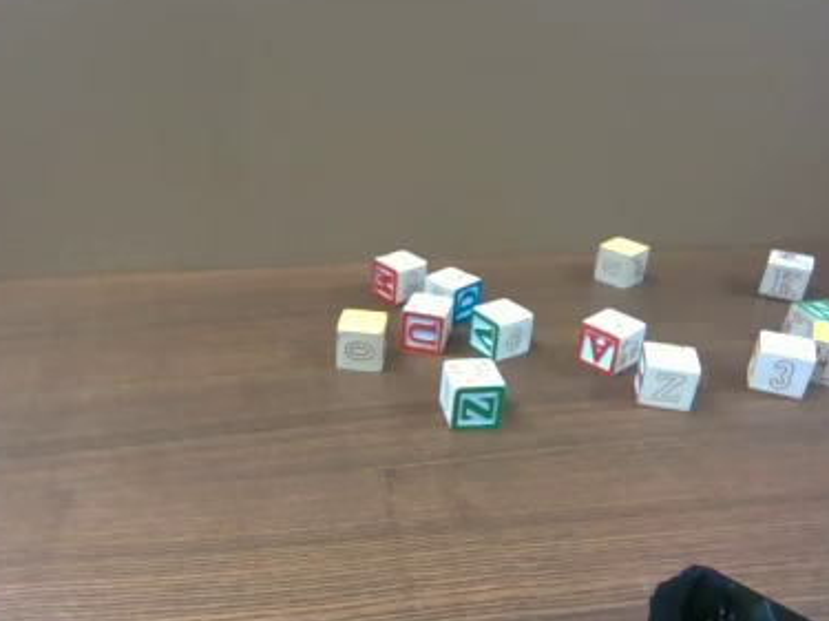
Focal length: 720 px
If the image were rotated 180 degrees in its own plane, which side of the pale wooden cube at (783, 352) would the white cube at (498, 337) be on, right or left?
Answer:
right
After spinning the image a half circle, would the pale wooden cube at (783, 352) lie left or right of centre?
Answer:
left
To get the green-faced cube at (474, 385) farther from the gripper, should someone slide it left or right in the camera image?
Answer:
right
